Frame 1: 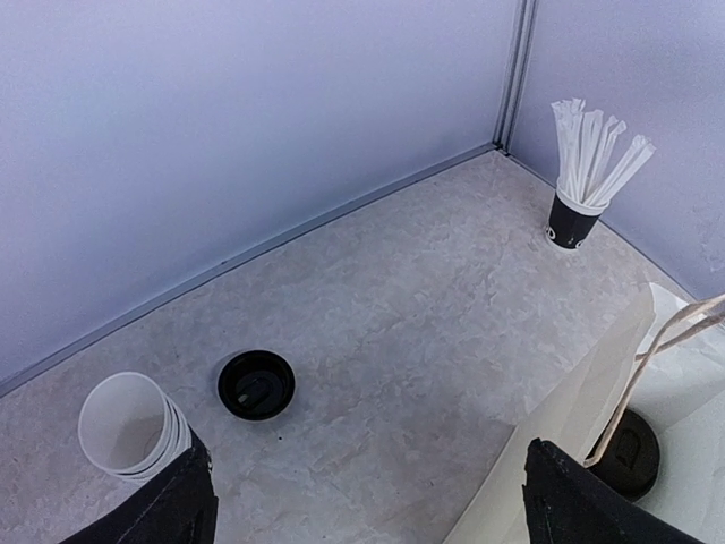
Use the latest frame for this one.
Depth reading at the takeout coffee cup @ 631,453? approximately 24 centimetres
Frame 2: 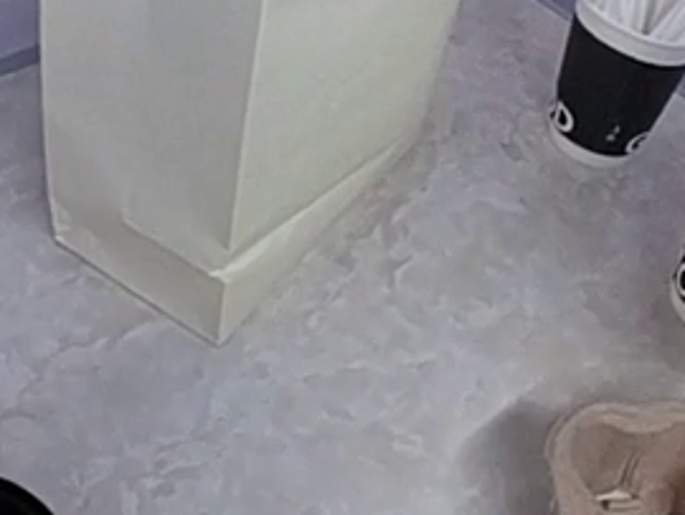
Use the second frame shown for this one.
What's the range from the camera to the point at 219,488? approximately 38 centimetres
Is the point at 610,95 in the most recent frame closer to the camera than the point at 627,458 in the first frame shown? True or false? false
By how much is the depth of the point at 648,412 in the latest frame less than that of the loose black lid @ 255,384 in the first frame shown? 7 centimetres
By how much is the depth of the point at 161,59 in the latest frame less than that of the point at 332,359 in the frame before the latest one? 15 centimetres
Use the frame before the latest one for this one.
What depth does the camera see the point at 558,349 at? approximately 48 centimetres
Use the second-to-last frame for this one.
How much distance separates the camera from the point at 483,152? approximately 80 centimetres
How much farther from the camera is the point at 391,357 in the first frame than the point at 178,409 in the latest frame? 8 centimetres
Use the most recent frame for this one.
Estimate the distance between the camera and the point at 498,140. approximately 57 centimetres
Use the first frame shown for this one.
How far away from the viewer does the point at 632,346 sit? approximately 19 centimetres
